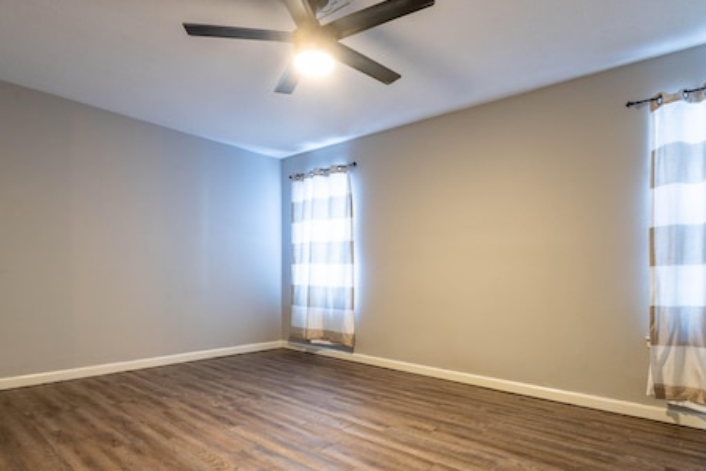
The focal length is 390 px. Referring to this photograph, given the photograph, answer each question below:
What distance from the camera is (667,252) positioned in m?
2.36

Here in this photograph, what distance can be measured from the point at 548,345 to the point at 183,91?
3587 millimetres

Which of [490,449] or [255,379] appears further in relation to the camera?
[255,379]

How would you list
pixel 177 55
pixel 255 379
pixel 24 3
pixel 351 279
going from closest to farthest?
pixel 24 3 → pixel 177 55 → pixel 255 379 → pixel 351 279

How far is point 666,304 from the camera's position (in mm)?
2321

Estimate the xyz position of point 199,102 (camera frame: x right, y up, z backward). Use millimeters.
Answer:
(-1333, 1141, -3644)

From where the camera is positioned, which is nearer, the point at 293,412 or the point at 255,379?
the point at 293,412

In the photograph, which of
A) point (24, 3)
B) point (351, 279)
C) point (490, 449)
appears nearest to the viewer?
point (490, 449)

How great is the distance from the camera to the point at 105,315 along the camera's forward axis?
3.74 metres

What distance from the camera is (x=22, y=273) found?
3375mm

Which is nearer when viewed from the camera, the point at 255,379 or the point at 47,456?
the point at 47,456

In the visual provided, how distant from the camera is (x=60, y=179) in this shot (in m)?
3.62

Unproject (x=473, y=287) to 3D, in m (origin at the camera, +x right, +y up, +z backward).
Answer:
(1.07, -0.47, -3.33)

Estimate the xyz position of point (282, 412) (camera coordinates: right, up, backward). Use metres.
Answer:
(-0.48, -1.24, -2.60)

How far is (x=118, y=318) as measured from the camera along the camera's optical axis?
12.5 feet

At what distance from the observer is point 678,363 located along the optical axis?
222 centimetres

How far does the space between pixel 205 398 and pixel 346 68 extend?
2.68 metres

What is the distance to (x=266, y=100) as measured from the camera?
139 inches

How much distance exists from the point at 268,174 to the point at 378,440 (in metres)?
3.82

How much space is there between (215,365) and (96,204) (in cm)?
191

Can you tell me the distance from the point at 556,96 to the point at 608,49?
1.58 feet

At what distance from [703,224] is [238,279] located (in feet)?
14.3

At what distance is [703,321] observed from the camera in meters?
2.18
